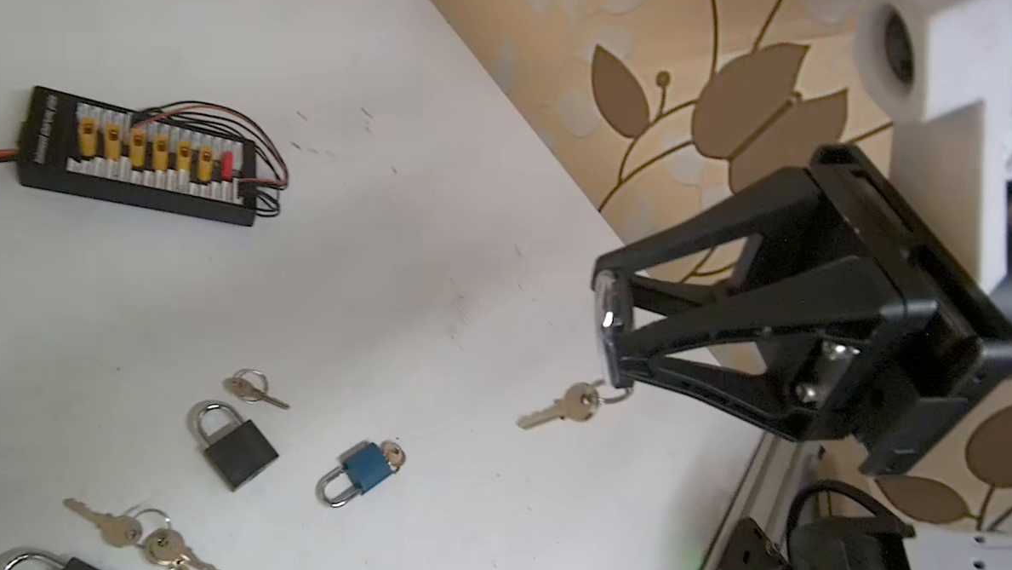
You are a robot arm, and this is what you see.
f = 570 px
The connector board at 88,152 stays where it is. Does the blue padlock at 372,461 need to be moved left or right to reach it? left
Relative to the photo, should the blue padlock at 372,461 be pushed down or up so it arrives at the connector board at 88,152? up
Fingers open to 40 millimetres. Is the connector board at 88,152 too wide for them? yes
